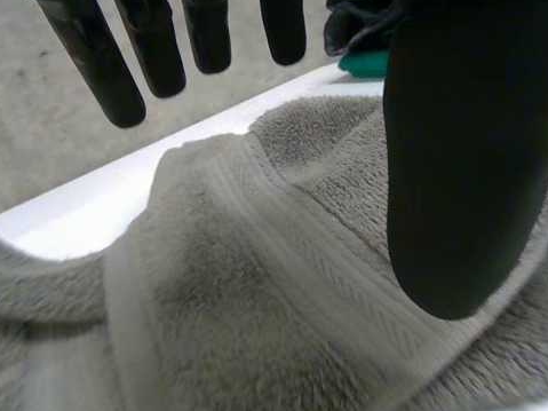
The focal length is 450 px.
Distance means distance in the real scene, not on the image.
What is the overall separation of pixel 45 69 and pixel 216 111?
0.893 feet

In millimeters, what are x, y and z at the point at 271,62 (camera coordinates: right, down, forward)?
(-4, -270, 842)

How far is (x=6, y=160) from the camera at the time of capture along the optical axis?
0.59 m

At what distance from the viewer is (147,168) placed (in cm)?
55.2

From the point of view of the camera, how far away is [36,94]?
0.60 meters

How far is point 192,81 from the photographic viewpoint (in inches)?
29.21

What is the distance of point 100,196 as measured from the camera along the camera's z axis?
497 mm

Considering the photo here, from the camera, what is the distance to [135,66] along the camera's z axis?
677 mm

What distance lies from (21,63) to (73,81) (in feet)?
0.22

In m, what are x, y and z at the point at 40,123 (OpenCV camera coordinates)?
(-0.314, -0.111, 0.608)

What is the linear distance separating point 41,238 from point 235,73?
47.8cm

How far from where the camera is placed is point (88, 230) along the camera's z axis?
399 mm

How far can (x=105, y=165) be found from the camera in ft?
2.19

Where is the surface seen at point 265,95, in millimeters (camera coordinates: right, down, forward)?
(-14, -193, 788)

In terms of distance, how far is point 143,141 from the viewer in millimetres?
703
